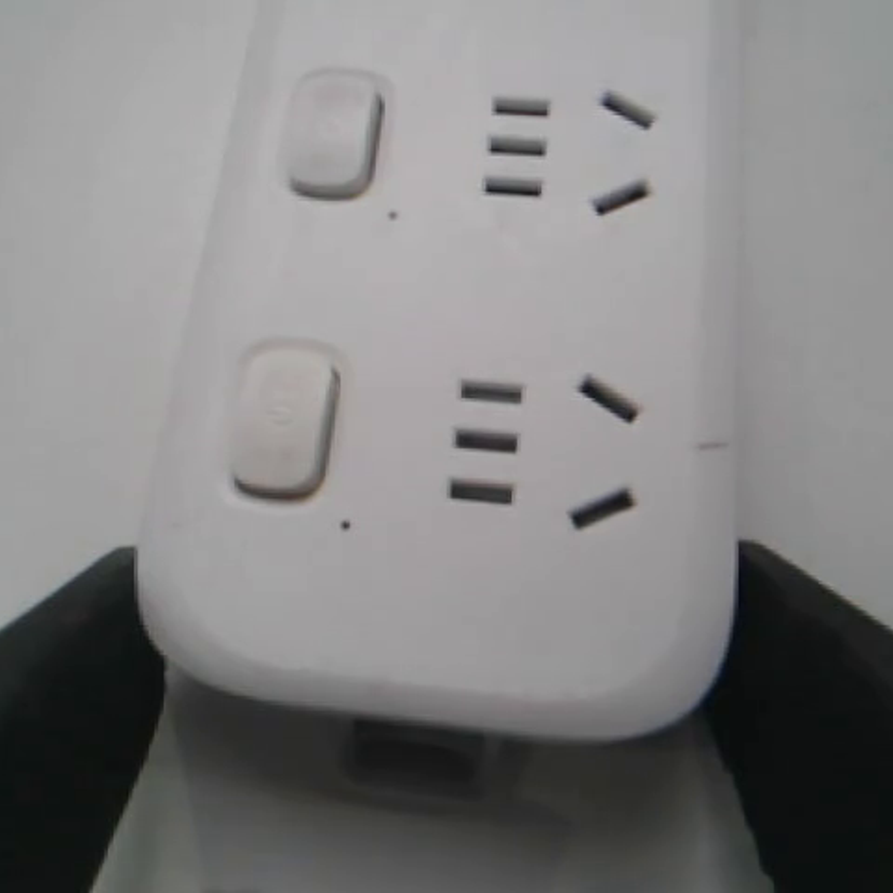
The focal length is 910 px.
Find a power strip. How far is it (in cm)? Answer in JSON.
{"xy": [441, 493], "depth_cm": 9.5}
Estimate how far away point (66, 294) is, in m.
0.152
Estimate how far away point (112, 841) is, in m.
0.075
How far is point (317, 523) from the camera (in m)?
0.095
